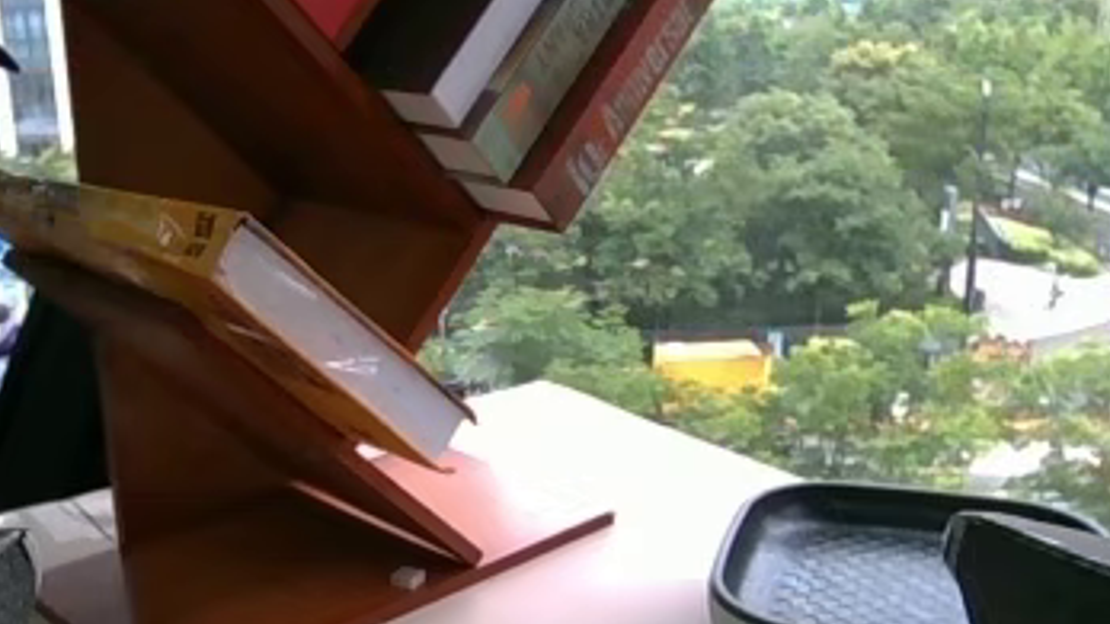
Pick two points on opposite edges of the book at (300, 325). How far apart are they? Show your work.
Physical size ≈ 20.7 cm
Edges: (32, 176), (465, 417)
Size in pixels = √((465 - 32)² + (417 - 176)²) = 496 px
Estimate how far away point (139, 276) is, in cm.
49.3
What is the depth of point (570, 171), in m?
0.522
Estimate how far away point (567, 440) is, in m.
0.769
